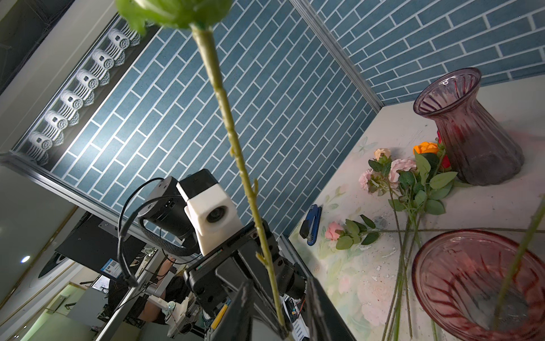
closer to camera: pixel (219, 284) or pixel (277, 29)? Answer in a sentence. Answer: Pixel (219, 284) is closer to the camera.
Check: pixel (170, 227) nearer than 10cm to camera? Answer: No
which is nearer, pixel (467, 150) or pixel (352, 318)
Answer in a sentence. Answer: It's pixel (467, 150).
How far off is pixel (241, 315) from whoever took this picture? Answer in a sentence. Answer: Pixel (241, 315) sits about 7.1cm away.
